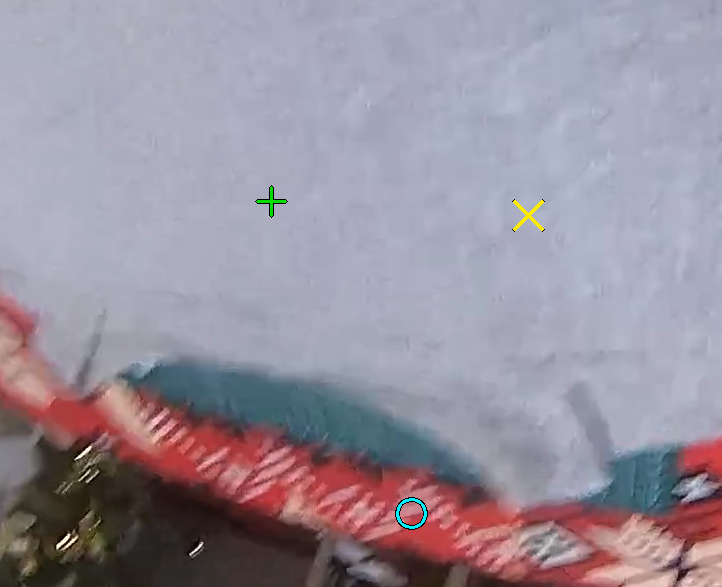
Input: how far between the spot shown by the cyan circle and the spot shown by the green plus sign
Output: around 0.202 meters
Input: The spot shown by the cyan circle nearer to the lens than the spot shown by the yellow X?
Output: nope
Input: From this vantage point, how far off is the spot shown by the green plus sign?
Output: around 0.260 meters
